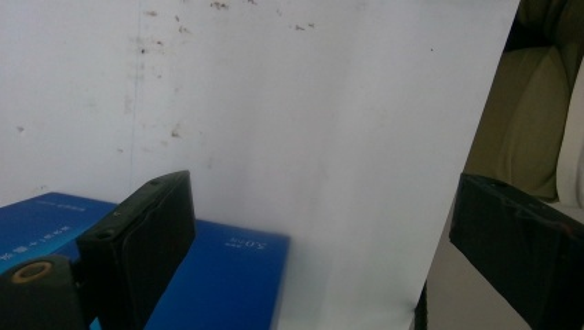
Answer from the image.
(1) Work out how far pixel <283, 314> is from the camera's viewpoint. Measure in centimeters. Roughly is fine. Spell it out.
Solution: thirty-one centimetres
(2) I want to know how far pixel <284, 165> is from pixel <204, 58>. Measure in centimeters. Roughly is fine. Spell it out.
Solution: twelve centimetres
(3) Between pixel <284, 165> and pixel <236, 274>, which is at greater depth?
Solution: pixel <284, 165>
